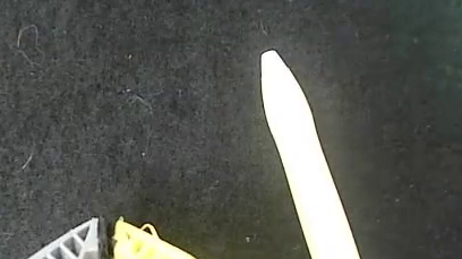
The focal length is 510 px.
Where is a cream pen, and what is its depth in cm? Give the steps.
Location: (315, 209)
Opposite edges: (308, 247), (351, 233)
Size in the image = sqrt((351 - 308)**2 + (247 - 233)**2) = 45 px
Real size ~ 1.3 cm
Distance from the camera = focal length * real size / size in the image = 510 * 1.3 / 45 = 14.7 cm
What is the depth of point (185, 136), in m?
0.173
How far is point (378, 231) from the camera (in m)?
0.164
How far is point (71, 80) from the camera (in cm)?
17.8
